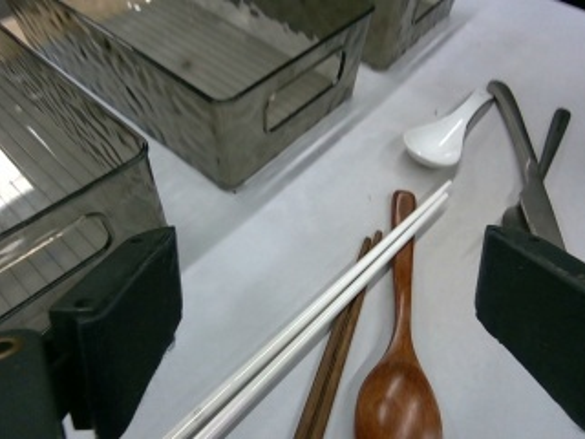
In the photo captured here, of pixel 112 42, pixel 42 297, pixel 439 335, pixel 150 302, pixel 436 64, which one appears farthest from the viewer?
pixel 436 64

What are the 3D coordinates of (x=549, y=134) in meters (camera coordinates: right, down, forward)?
(0.212, -0.070, 0.323)

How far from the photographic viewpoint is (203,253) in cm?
24.5

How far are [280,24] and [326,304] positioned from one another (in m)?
0.250

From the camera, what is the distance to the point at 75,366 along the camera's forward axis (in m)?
0.063

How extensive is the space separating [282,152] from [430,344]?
16.5 centimetres

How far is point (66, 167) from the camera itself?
0.273 meters

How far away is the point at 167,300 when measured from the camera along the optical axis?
8.7 cm

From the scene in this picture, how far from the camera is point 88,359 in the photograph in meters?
0.063

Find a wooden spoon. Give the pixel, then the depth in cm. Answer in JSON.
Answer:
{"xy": [399, 392], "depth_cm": 18.9}

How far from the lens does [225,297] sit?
0.230 m

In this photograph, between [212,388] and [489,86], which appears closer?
[212,388]

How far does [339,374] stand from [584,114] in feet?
1.063

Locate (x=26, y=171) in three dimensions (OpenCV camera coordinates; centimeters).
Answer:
(-18.0, -3.3, 26.9)

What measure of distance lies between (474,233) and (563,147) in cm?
13.3

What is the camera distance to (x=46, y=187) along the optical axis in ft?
0.861

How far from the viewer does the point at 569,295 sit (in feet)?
0.228

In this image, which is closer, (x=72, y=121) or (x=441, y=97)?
(x=72, y=121)
